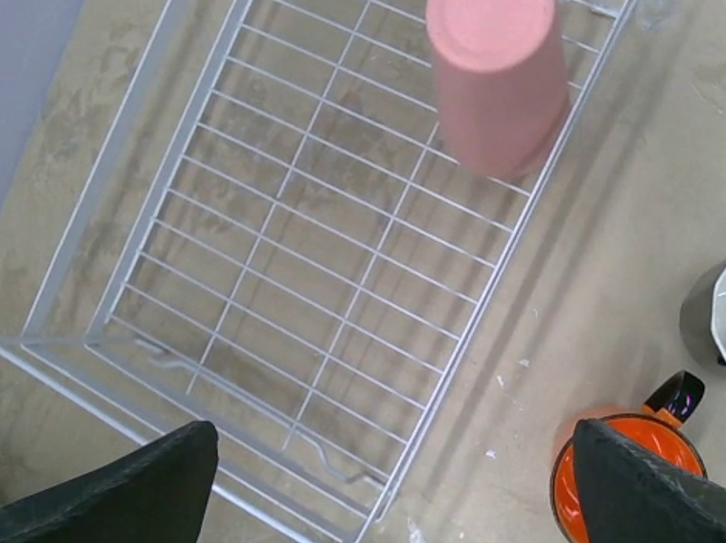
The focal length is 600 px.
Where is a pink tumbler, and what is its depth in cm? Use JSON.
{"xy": [491, 22], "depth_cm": 27.5}
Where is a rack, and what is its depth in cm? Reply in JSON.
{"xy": [289, 289], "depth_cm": 47.2}
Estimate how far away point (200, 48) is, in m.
0.493
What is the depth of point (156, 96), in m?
0.499
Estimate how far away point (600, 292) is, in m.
0.432
